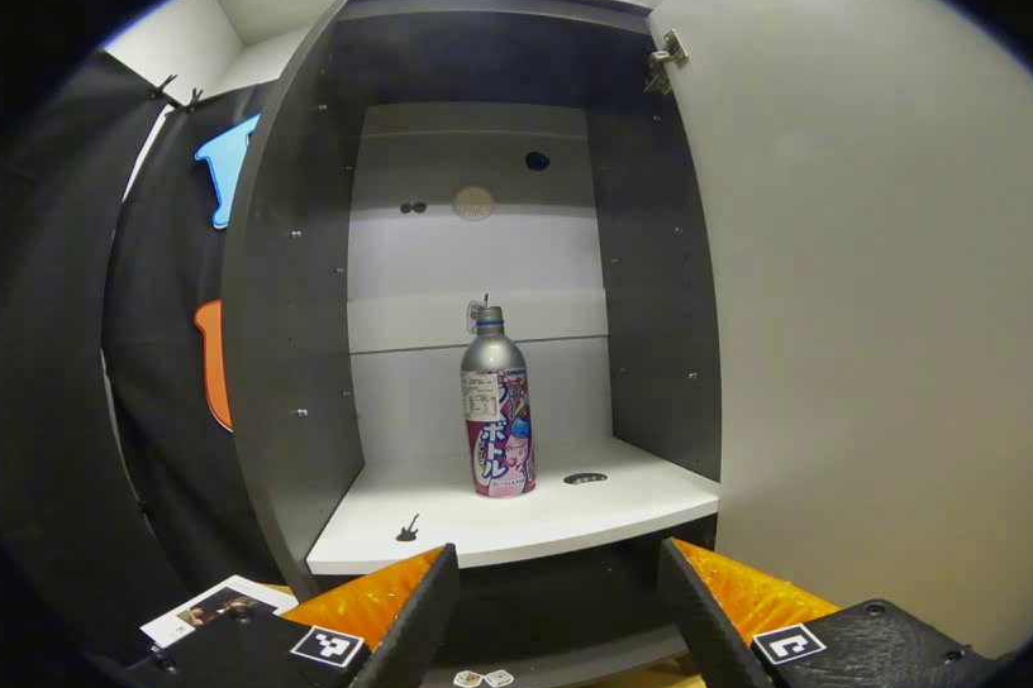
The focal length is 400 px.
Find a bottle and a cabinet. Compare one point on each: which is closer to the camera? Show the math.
Bottle: pixel (498, 406), depth ~ 34.1 cm
Cabinet: pixel (293, 330), depth ~ 26.3 cm
Depths: 26.3 < 34.1
Closer: cabinet
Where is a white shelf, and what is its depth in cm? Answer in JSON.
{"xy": [520, 517], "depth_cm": 30.8}
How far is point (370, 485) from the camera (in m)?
0.38
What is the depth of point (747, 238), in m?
0.25
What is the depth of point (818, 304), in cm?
20.5
